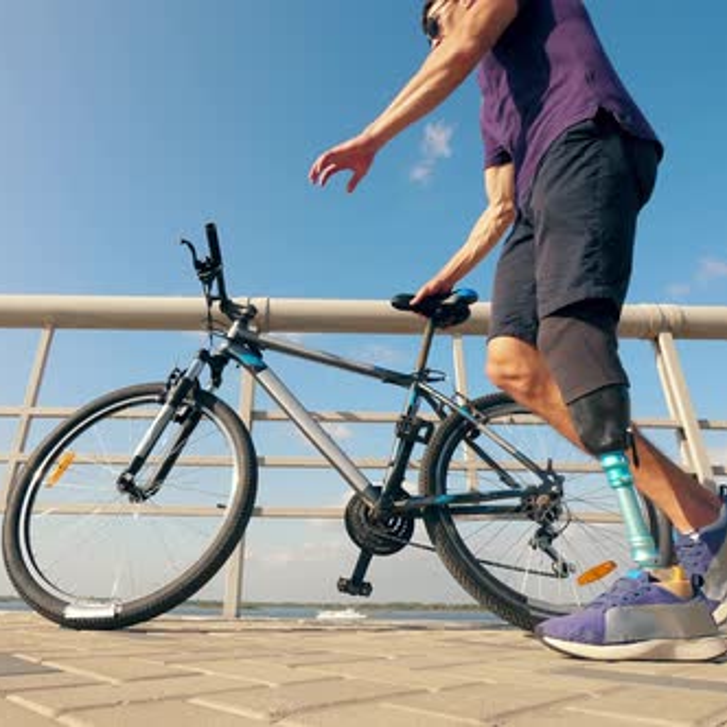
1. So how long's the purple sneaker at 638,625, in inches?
Around 12.3 inches long.
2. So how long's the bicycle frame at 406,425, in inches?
Around 40.3 inches long.
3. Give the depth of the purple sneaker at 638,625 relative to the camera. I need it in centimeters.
127.0 centimeters, roughly.
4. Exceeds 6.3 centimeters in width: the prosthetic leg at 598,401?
Yes
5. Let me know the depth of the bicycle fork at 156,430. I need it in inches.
77.3 inches, roughly.
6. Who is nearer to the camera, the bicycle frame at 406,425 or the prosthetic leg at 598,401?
the prosthetic leg
